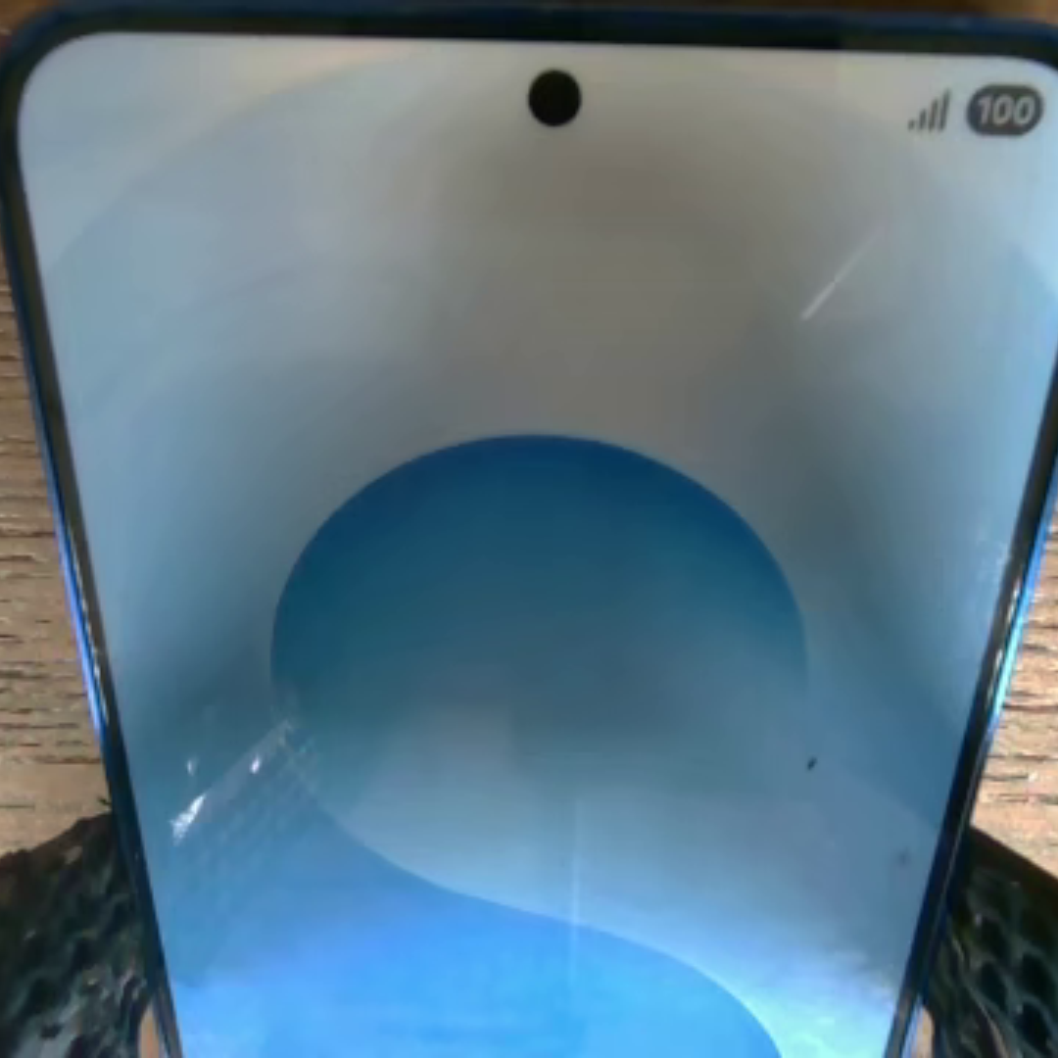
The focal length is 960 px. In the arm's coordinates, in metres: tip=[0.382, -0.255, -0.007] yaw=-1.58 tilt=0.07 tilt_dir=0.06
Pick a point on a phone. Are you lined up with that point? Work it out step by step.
Phone: at (562, 312)
Going straight down, the gripper lands at: (544, 868)
Gap right in the picture ≈ 0.001 m
Gap up in the picture ≈ 0.055 m
Picture right, in the arm's axes = (cos(yaw), sin(yaw)) = (cos(-1.58), sin(-1.58)) = (-0.009, -1.000)
Picture up, in the arm's axes = (-sin(yaw), cos(yaw)) = (1.000, -0.009)
Move = gap right * picture right + gap up * picture up = 0.001 * (-0.009, -1.000) + 0.055 * (1.000, -0.009) = (0.055, -0.001) m
Goal = tip + move = (0.382, -0.255) + (0.055, -0.001) = (0.437, -0.256) m
Length of the move = sqrt(0.055^2 + (-0.001)^2) = 0.055 m
Lined up (within 0.02 m)? 0.055 >= 0.02, so no
